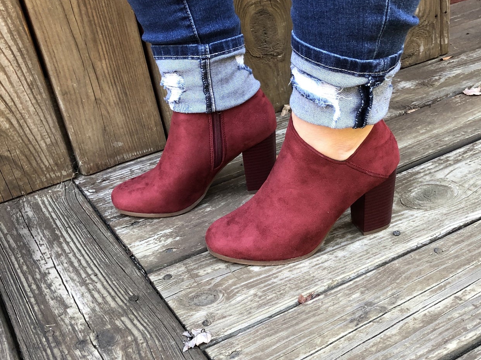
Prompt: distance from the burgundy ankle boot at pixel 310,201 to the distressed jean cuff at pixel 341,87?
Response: 153 millimetres

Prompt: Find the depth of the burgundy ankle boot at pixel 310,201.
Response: 962 millimetres

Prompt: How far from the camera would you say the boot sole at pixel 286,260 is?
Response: 994 millimetres

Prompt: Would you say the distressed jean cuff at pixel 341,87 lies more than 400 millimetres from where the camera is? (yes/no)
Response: Yes

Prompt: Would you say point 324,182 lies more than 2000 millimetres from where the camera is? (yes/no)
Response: No

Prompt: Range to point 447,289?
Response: 922 millimetres

